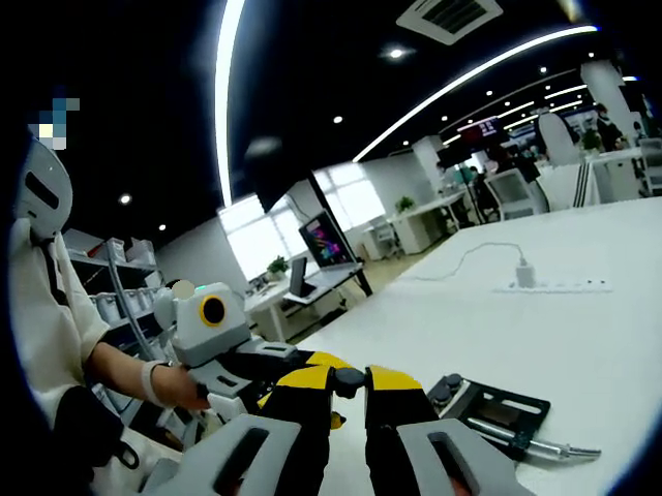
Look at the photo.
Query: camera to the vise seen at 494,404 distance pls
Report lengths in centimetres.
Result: Roughly 16.5 centimetres.
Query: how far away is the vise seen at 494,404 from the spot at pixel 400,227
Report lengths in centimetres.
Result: Roughly 405.0 centimetres.
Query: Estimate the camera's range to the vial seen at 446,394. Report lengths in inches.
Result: Roughly 7.5 inches.
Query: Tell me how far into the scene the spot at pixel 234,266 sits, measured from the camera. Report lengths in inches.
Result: Roughly 160.4 inches.
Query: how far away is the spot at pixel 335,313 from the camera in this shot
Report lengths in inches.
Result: Roughly 90.1 inches.
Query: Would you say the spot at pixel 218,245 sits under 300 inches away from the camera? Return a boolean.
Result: True
